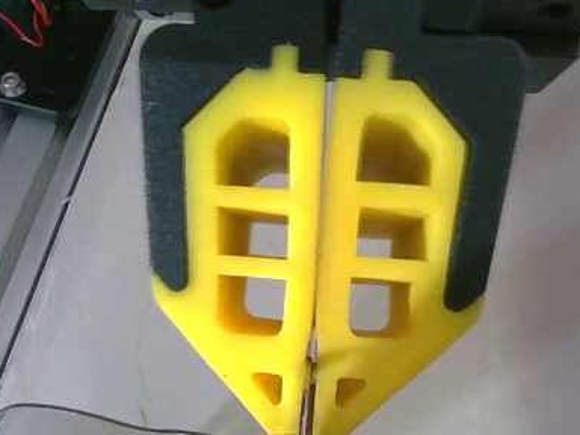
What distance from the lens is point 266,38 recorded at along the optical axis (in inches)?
3.39

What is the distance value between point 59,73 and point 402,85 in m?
0.294

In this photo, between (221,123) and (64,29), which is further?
(64,29)

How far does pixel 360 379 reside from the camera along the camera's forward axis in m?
0.097

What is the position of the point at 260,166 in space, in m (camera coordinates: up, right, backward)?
(0.009, -0.005, -0.106)

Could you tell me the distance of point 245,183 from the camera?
105 mm

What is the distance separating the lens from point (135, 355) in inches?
10.79

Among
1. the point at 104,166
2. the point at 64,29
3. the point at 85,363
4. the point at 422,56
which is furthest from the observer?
the point at 64,29

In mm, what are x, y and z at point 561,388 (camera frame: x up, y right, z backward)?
(-90, 143, -306)

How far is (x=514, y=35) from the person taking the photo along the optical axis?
0.396 feet

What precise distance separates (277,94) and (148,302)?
0.220m

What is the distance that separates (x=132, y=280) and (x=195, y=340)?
8.15 inches

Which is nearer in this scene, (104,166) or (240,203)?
(240,203)

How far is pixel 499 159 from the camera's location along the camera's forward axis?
0.087m

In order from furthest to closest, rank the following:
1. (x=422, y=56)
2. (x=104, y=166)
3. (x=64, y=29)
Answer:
(x=64, y=29) > (x=104, y=166) > (x=422, y=56)

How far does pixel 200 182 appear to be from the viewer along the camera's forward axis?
0.295ft

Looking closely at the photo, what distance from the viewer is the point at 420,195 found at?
8.9cm

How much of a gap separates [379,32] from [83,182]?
0.261 m

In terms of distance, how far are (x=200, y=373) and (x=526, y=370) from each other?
170mm

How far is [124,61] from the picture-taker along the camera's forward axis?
36.2 centimetres

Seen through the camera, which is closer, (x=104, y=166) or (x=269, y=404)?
(x=269, y=404)

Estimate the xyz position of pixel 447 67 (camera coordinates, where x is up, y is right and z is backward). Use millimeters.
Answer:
(21, 22, -84)

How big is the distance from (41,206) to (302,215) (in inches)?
9.88
